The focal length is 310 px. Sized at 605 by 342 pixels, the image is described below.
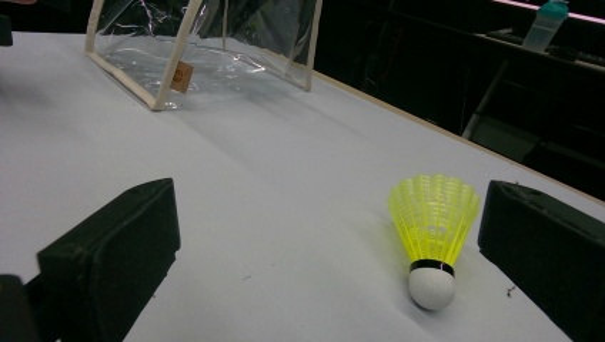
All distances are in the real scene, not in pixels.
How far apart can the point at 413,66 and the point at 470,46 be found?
0.78m

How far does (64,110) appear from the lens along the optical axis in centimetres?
29.9

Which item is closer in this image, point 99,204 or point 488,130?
point 99,204

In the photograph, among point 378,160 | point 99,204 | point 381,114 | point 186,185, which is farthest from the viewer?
point 381,114

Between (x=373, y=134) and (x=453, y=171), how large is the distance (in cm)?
10.6

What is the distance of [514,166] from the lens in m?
0.41

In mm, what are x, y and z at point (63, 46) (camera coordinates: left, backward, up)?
(341, -440, 178)

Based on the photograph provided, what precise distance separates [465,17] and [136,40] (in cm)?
122.2

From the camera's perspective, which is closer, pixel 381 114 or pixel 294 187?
pixel 294 187

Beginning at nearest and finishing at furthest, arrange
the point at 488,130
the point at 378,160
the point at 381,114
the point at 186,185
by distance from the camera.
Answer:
the point at 186,185 → the point at 378,160 → the point at 381,114 → the point at 488,130

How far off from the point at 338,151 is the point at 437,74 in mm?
1615

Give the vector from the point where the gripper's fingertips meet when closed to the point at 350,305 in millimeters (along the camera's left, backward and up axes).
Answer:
(-20, -71, -74)

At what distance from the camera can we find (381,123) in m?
0.44

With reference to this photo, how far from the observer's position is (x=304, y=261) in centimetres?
20.5

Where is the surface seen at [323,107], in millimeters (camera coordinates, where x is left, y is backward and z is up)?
(-31, -447, 91)

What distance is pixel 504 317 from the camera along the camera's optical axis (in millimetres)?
200

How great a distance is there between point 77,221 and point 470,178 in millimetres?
372

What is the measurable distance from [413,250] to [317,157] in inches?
5.88

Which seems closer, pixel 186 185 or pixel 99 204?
pixel 99 204

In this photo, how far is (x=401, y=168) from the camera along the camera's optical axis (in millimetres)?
341

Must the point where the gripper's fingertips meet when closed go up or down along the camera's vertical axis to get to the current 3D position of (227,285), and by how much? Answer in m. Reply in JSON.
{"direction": "down", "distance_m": 0.060}

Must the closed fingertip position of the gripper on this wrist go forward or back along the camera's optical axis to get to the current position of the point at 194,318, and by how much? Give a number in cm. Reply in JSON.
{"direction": "forward", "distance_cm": 4.6}

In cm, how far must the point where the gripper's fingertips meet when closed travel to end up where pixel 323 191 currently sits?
16.4

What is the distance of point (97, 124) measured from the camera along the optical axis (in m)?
0.29

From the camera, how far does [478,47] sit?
3.249ft

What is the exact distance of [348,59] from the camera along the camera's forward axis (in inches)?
71.15

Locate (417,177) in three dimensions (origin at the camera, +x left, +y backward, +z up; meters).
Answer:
(-0.082, -0.219, -0.005)
